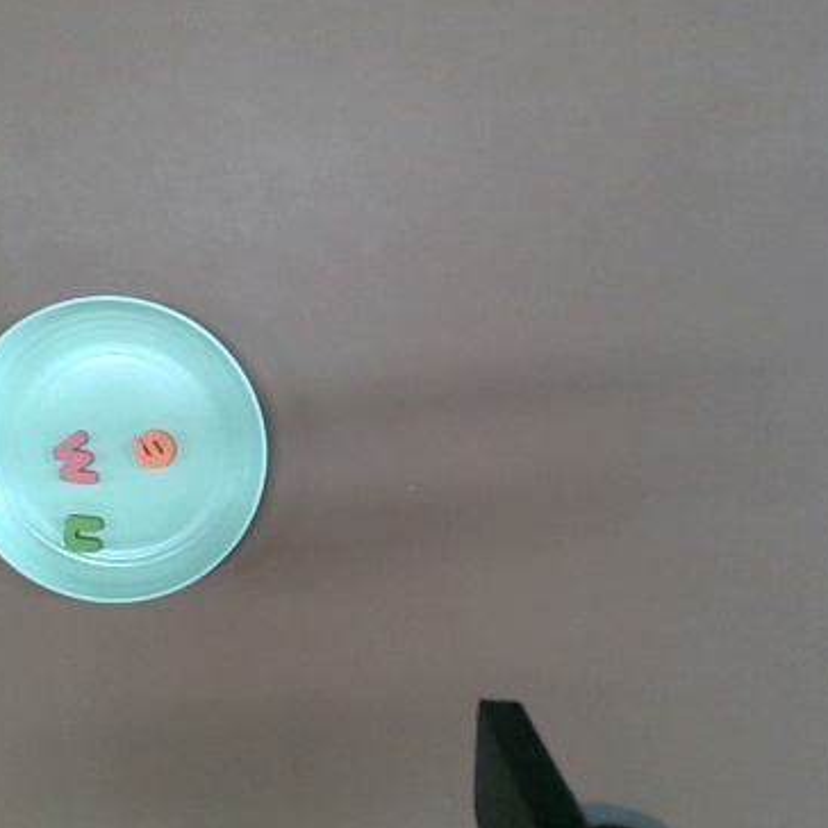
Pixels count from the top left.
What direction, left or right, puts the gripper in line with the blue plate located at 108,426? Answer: left
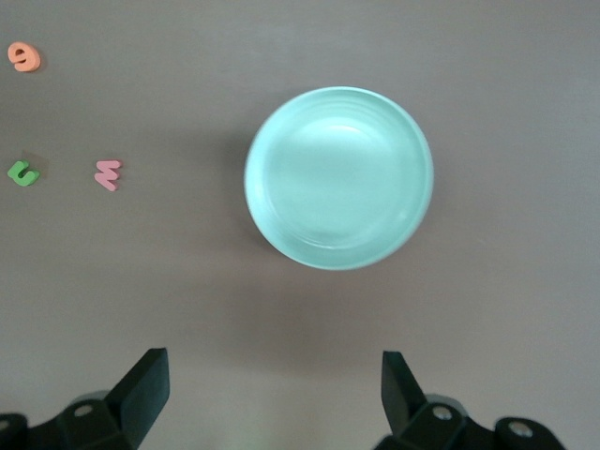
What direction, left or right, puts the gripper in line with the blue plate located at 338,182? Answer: right
